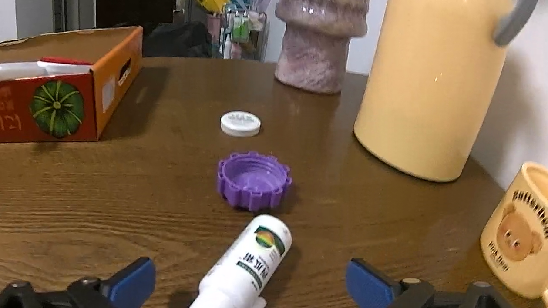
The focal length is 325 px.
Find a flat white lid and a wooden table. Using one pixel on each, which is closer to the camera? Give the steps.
Flat white lid: at (240, 124), depth ≈ 32.2 cm
Wooden table: at (78, 211), depth ≈ 20.8 cm
Comparison: 20.8 < 32.2
Closer to the camera: wooden table
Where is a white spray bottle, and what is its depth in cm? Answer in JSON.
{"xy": [239, 281], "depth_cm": 15.1}
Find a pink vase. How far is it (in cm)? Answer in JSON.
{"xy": [321, 10], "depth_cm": 37.1}
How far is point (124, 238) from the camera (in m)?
0.196
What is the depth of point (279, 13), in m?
0.418
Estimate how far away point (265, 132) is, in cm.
33.3
